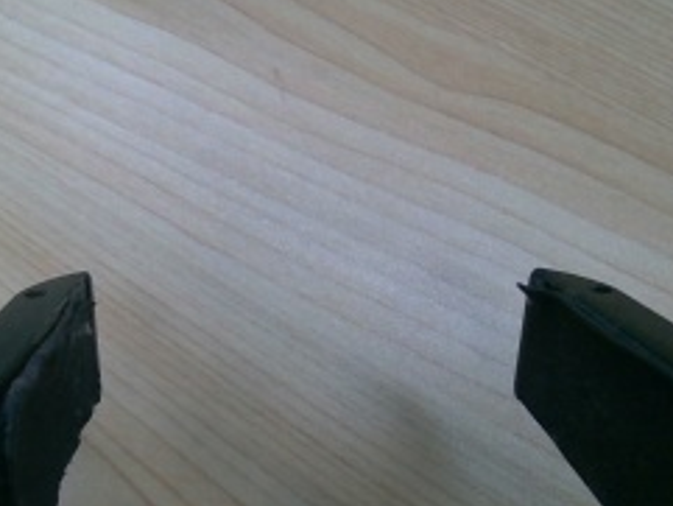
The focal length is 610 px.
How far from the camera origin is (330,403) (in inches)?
4.87

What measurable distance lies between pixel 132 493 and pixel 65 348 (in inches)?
1.93

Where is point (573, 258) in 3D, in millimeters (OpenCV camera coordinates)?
(53, 1, 145)

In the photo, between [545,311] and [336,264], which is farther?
[336,264]

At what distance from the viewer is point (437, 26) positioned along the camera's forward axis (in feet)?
0.539

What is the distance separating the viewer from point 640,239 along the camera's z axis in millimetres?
150

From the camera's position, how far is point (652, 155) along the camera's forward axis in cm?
15.9

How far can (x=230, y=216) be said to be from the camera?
0.443 ft

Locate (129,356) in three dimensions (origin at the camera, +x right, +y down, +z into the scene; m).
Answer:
(-0.042, 0.021, 0.120)

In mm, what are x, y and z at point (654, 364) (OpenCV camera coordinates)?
(36, 13, 74)

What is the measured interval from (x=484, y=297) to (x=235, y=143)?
0.066 m

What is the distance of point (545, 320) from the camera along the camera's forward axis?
93 mm

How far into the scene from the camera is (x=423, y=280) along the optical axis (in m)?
0.137

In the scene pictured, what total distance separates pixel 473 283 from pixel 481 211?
0.060 feet

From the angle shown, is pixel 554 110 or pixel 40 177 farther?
pixel 554 110

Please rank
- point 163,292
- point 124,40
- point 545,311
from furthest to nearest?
point 124,40, point 163,292, point 545,311

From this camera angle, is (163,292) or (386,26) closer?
(163,292)

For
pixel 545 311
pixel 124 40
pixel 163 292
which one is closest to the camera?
pixel 545 311

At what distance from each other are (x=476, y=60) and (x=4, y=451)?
0.143m

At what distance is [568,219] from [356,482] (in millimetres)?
78

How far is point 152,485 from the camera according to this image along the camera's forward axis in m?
0.112

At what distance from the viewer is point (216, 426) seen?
0.388 ft
